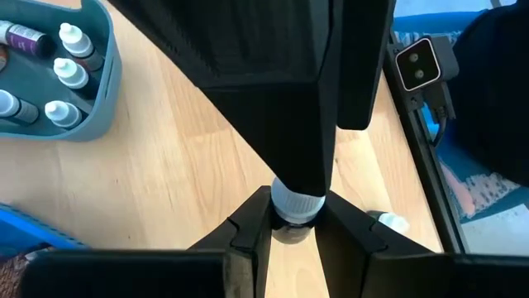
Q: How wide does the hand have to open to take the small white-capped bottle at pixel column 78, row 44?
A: 1.8 cm
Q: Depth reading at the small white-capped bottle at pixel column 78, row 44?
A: 20.3 cm
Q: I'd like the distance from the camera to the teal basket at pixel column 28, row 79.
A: 22.5 cm
